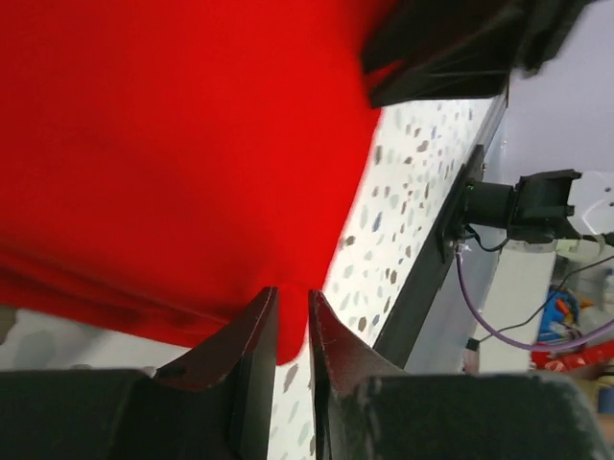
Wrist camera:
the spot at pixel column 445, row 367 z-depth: 71cm.
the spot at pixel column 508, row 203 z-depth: 49cm.
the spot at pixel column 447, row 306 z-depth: 62cm.
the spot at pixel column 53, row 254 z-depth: 10cm.
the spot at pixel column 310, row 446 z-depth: 31cm.
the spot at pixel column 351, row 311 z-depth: 33cm.
